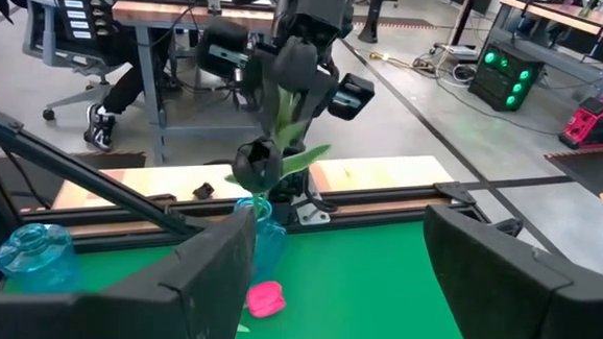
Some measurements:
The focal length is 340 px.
Out of the spot at pixel [285, 218] and the spot at pixel [203, 144], closest to the camera is the spot at pixel [285, 218].
Out of the spot at pixel [201, 117] and the spot at pixel [550, 149], closest to the camera is the spot at pixel [201, 117].
Out of the spot at pixel [197, 8] and the spot at pixel [51, 135], closest to the camera is the spot at pixel [197, 8].
The vector from the spot at pixel [550, 149] to the spot at pixel [197, 8] has a length of 2.7 m.
From where the picture was taken, the spot at pixel [434, 91] is about 3.3 m away.
A string stretched from the spot at pixel [434, 91] to the spot at pixel [51, 135] would measure 3.1 m.
